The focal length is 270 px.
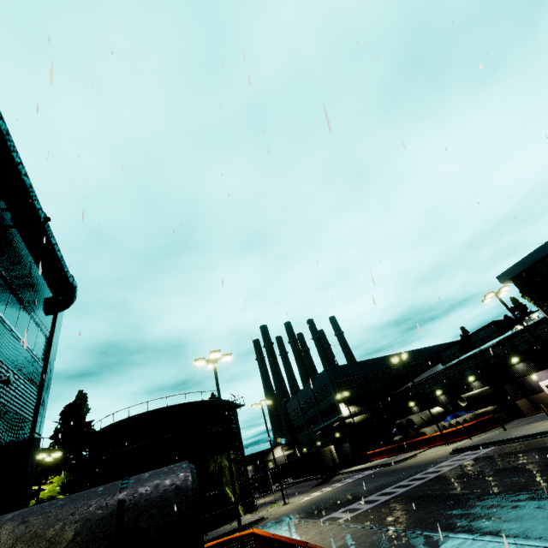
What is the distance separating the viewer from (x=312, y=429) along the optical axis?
183 feet

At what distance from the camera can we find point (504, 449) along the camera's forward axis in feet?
60.0

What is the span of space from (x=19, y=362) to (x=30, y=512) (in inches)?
418

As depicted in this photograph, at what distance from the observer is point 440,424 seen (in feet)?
117

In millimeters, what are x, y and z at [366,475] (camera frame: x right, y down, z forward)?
(9989, 21883, 29734)

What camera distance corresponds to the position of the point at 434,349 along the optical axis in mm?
60844

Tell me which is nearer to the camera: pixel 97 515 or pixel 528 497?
pixel 97 515

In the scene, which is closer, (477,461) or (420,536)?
(420,536)

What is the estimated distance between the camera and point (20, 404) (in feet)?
40.3

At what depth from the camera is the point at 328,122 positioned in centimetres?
185

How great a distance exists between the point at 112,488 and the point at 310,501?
27548 mm

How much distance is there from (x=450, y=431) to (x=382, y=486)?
1447 centimetres

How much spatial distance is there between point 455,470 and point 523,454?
3.98m

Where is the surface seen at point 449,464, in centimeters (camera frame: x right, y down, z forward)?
(1277, 1390, 1998)

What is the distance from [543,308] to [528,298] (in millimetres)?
1128

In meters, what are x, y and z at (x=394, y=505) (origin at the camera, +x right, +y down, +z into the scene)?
(6.30, 12.14, 14.36)

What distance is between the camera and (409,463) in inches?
1072

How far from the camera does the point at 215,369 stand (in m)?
17.8

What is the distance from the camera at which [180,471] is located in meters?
5.42

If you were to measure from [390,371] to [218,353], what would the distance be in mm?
47687

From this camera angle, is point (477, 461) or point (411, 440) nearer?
point (477, 461)

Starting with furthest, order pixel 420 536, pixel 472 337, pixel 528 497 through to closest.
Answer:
pixel 472 337 > pixel 528 497 > pixel 420 536

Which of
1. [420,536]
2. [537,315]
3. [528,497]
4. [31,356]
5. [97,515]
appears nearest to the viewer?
[97,515]
